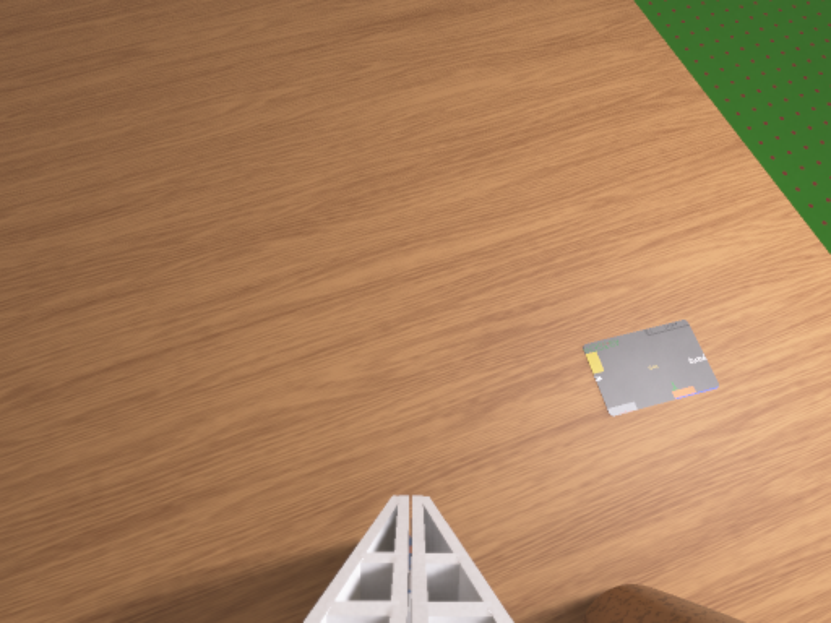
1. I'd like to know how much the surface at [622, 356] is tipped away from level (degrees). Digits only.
0
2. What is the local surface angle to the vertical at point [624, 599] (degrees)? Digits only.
5
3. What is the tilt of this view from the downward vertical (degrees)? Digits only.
20
